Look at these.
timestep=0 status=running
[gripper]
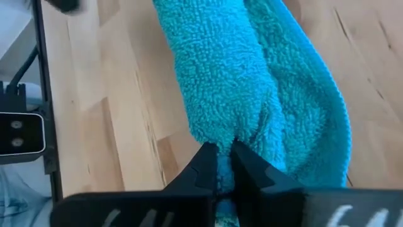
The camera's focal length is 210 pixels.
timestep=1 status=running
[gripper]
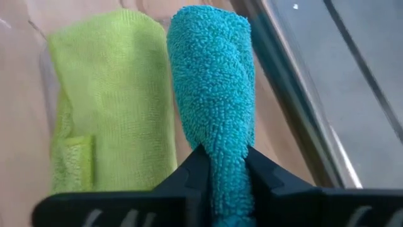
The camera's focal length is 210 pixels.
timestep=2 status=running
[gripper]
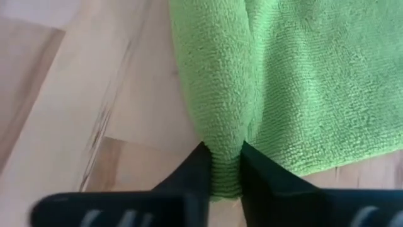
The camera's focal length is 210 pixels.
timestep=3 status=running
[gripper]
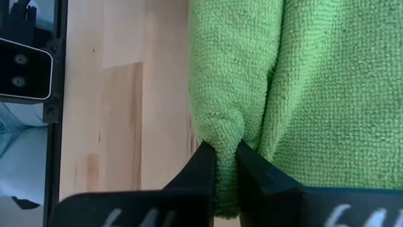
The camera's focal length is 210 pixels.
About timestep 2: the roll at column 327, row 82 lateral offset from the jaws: right: 64 millimeters
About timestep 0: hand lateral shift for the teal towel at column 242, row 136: right: 9 millimeters
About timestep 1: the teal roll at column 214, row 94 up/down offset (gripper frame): up: 33 millimeters
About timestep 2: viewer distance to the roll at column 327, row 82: 121 millimeters
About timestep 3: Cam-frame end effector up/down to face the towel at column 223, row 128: up
